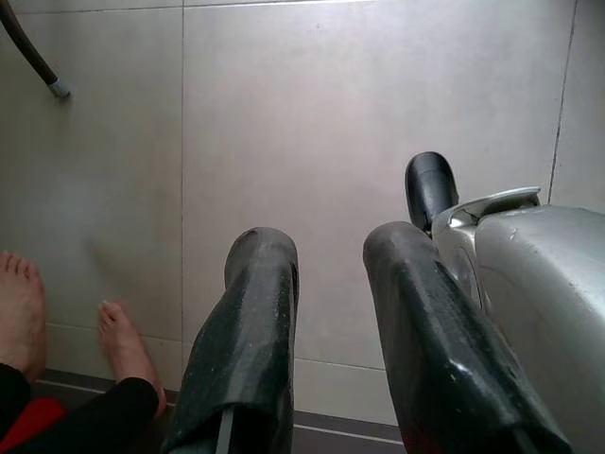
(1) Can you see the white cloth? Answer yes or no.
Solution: No.
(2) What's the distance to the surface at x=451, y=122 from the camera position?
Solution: It's about 0.582 m away.
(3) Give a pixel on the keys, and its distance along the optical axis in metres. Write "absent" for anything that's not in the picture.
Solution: absent
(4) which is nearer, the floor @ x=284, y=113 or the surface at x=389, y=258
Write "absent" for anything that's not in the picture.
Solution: Pretty sure it's the surface at x=389, y=258.
